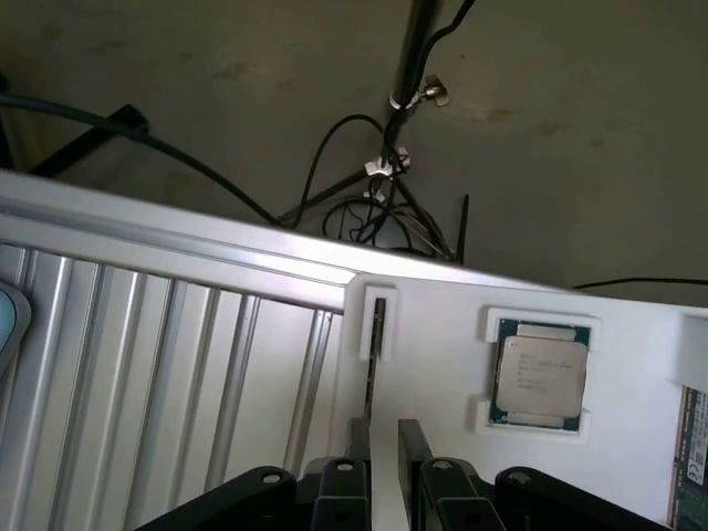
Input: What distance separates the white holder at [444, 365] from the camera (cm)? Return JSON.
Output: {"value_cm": 22.5}
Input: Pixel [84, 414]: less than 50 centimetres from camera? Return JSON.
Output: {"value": true}
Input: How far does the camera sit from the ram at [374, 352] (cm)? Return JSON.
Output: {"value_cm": 20.2}
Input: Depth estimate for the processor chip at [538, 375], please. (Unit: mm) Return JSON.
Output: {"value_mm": 212}
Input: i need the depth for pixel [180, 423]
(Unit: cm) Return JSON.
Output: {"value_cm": 23.4}
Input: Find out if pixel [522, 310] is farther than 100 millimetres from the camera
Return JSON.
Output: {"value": true}
